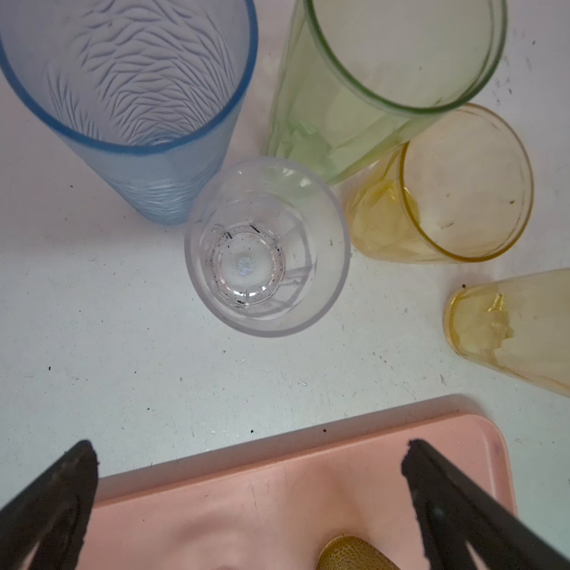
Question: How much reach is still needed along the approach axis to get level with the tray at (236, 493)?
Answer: 81 millimeters

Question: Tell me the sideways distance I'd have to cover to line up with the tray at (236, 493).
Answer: 8 millimeters to the left

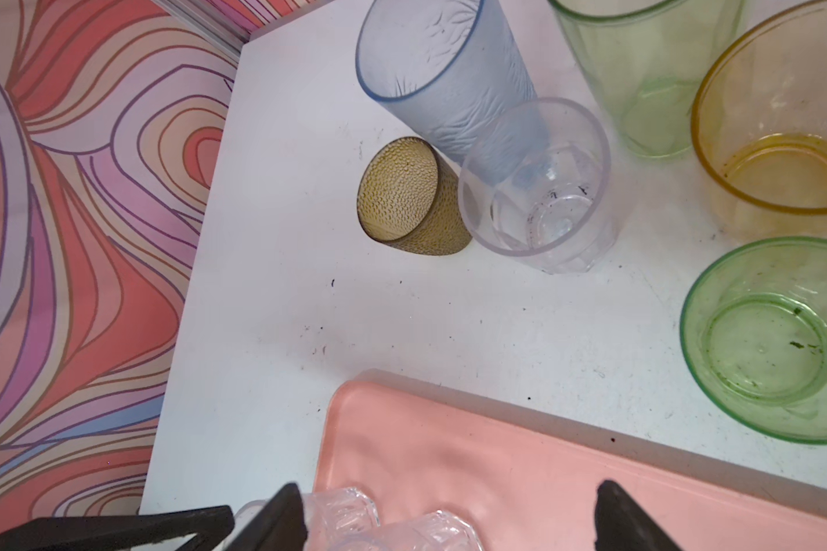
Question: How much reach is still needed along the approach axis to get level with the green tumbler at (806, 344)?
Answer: 104 millimeters

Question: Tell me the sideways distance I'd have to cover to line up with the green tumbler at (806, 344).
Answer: 192 millimeters to the right

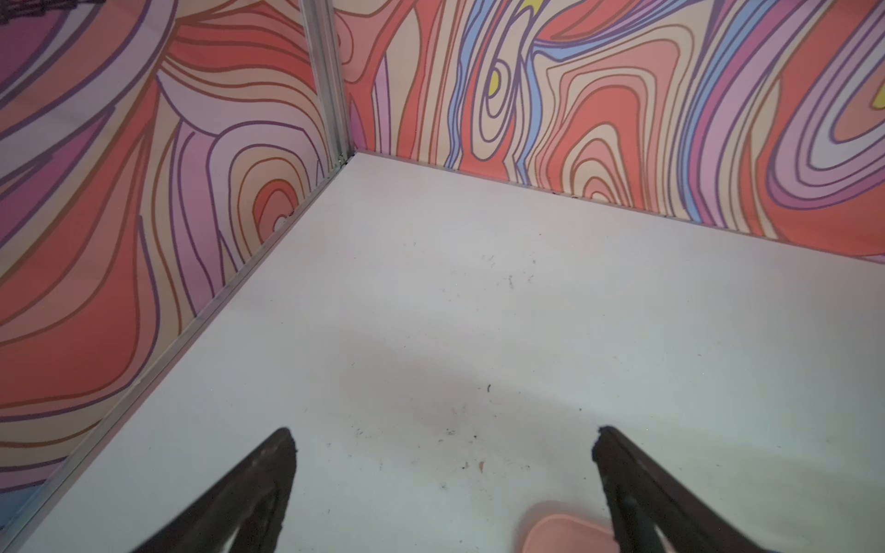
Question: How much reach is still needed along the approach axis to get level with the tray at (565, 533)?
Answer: 64 millimeters

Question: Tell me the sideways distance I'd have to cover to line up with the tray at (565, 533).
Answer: 92 millimeters to the right

